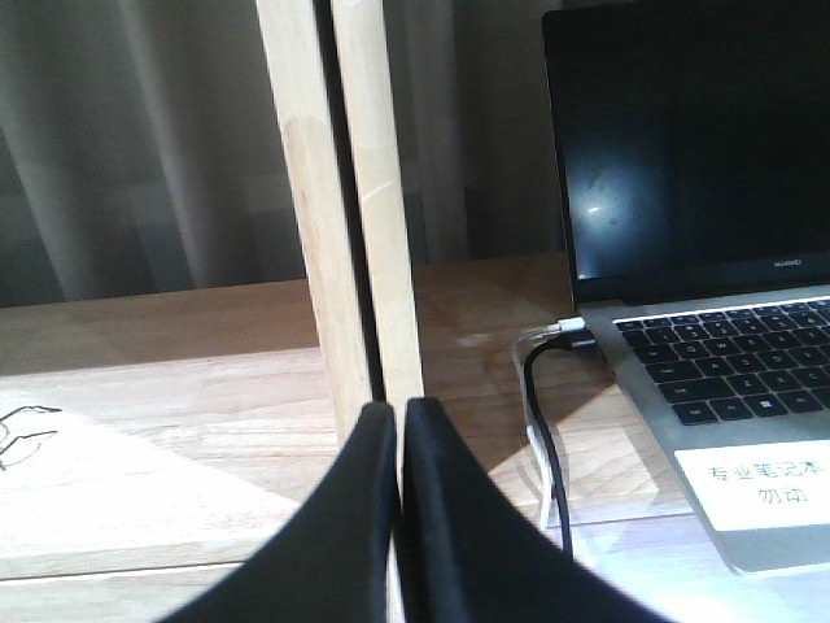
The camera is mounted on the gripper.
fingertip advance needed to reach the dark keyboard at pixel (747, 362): 237 mm
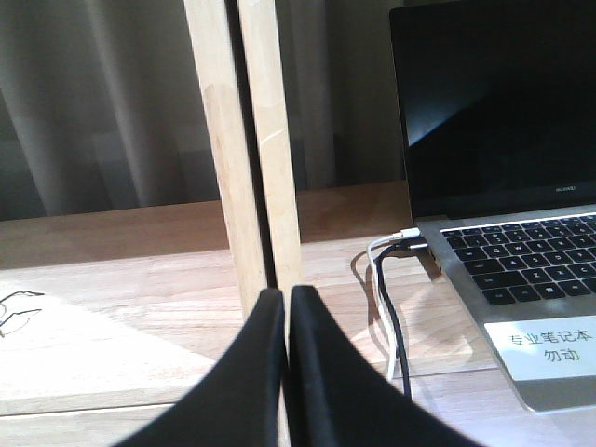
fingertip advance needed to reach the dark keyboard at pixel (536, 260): 238 mm
